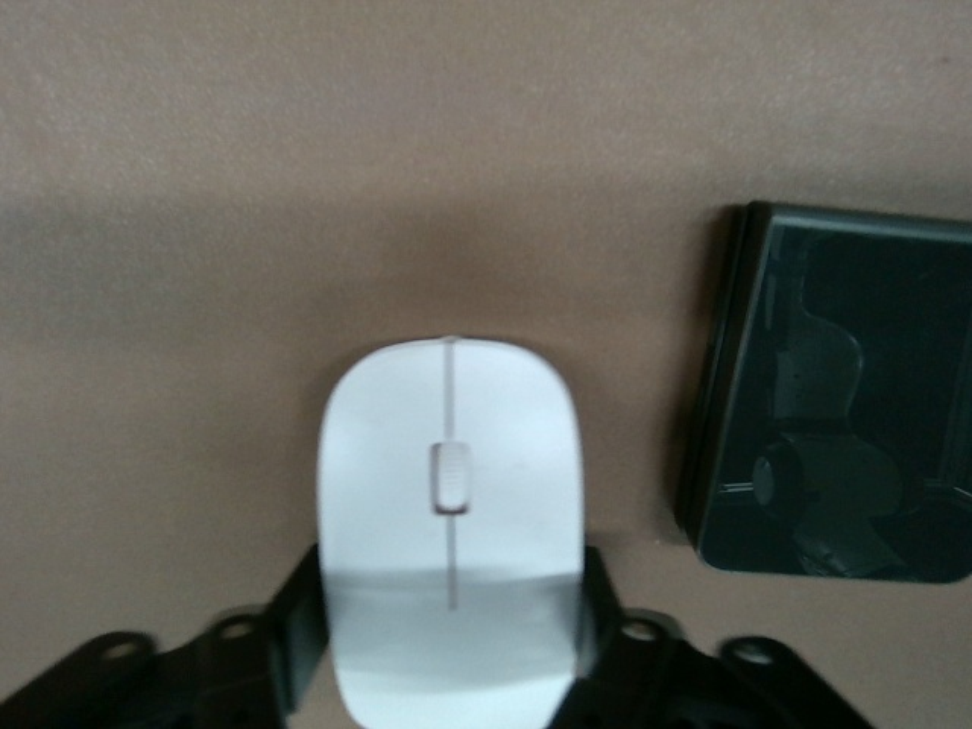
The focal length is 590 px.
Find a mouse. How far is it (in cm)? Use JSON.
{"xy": [450, 463], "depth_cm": 12.7}
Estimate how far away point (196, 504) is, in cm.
14.6
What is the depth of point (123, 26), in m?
0.114
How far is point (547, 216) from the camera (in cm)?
12.8
